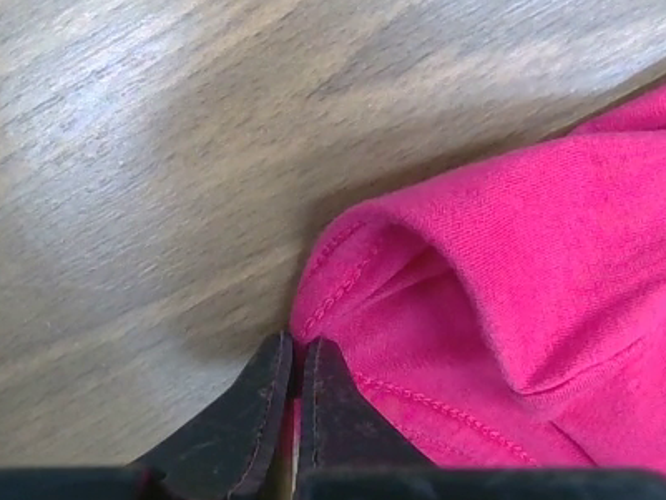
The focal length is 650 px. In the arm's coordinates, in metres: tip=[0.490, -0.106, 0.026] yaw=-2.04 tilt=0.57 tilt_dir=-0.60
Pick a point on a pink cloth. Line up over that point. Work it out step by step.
Pink cloth: at (625, 293)
Going straight down, the gripper lands at: (302, 340)
Gap right in the picture ≈ 0.075 m
Gap up in the picture ≈ 0.012 m
Picture right, in the arm's axes = (cos(yaw), sin(yaw)) = (cos(-2.04), sin(-2.04)) = (-0.452, -0.892)
Picture up, in the arm's axes = (-sin(yaw), cos(yaw)) = (0.892, -0.452)
Move = gap right × picture right + gap up × picture up = 0.075 × (-0.452, -0.892) + 0.012 × (0.892, -0.452) = (-0.023, -0.072) m
New position = tip + move = (0.490, -0.106) + (-0.023, -0.072) = (0.467, -0.178) m
Distance to move = √((-0.023)² + (-0.072)²) = 0.076 m
Lined up already (within 0.02 m)? 0.076 ≥ 0.02, so no
